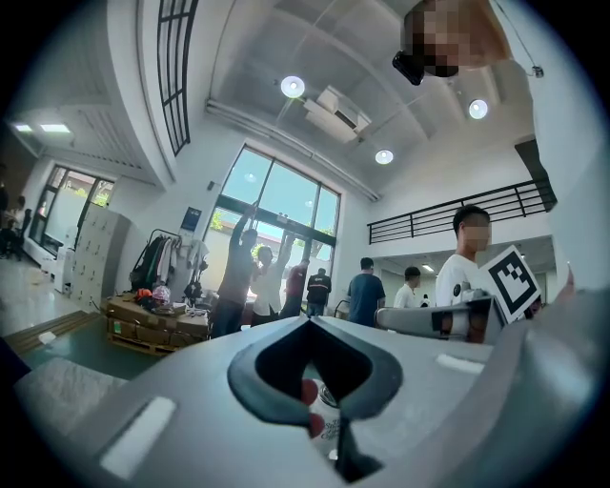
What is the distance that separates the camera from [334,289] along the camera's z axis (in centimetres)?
389.8

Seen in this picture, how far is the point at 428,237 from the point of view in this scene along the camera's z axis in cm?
302.6

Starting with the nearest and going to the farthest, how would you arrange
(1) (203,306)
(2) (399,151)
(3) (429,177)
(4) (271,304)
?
(4) (271,304) → (1) (203,306) → (3) (429,177) → (2) (399,151)

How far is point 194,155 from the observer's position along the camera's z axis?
93.40 inches

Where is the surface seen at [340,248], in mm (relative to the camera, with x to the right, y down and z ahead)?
(978, 33, 4098)

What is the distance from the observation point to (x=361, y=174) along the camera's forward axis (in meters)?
4.829

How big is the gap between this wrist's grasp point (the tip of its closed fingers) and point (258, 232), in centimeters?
344.4

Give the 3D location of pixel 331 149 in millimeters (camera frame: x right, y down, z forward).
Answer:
(802, -3241, 4186)

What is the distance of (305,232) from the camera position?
152.82 inches

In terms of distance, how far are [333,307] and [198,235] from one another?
11.791ft

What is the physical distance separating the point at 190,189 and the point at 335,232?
3.946 metres

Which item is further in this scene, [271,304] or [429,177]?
[429,177]

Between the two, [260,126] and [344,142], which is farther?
[344,142]

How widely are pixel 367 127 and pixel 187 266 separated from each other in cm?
566.3

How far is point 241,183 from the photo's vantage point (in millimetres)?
3178

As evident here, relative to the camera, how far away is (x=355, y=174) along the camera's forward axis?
4.638 metres

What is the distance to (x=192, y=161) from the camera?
7.695ft

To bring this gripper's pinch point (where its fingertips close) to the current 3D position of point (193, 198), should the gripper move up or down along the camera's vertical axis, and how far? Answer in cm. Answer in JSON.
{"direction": "up", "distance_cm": 102.2}

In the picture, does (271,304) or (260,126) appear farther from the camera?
(260,126)

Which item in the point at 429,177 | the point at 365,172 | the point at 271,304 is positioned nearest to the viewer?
the point at 271,304

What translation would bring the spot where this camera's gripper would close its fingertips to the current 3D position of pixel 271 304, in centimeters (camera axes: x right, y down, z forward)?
(-39.8, 57.5, 137.9)

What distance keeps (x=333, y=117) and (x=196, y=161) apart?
10.778ft

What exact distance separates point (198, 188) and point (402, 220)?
5238 mm

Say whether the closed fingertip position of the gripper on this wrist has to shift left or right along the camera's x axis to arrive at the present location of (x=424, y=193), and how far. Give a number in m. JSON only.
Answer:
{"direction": "right", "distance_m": 3.336}

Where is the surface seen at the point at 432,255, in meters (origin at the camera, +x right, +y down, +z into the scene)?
(3.305, 0.231, 3.097)

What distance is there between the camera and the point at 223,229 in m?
2.919

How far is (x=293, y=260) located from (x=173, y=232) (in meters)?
2.711
